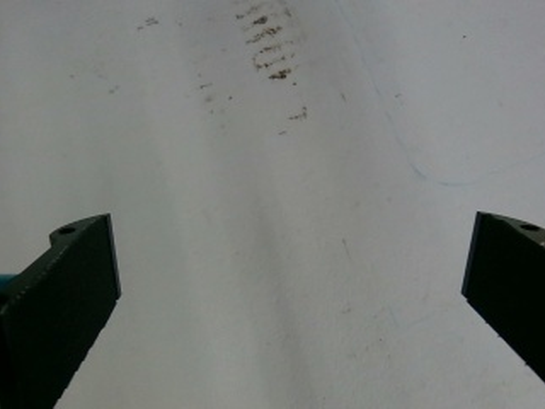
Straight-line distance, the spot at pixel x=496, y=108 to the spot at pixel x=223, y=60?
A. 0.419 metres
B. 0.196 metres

B

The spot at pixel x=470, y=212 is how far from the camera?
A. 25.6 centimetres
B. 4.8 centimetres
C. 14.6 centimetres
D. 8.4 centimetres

A

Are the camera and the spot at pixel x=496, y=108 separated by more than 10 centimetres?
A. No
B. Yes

B

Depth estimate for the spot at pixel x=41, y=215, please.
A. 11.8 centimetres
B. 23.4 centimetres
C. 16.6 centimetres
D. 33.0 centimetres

B

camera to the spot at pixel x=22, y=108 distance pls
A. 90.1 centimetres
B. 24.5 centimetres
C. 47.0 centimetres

B

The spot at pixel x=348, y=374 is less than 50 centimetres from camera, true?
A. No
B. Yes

B

